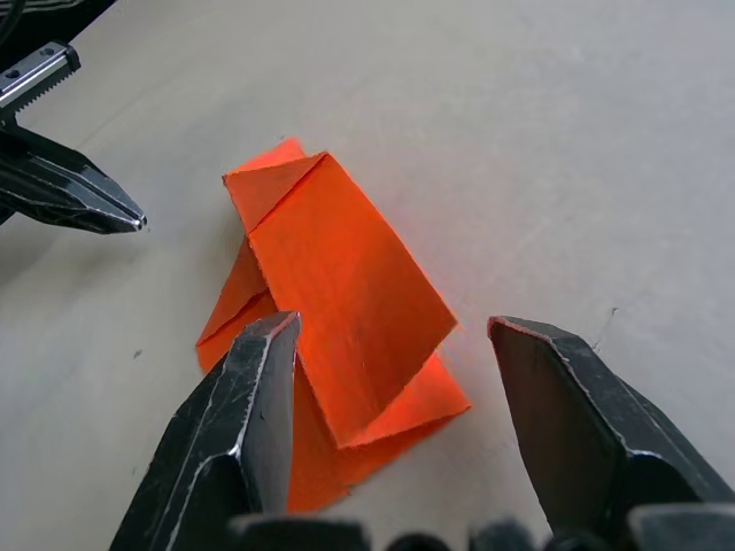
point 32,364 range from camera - 9 inches.
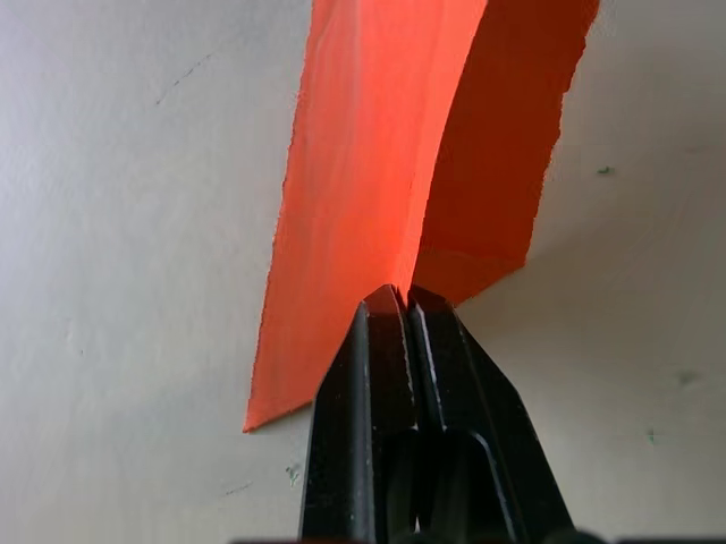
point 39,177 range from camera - 8 inches.
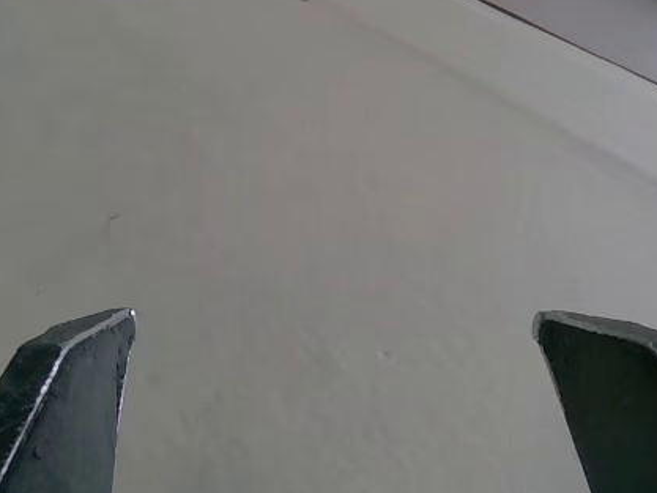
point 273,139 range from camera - 8 inches.
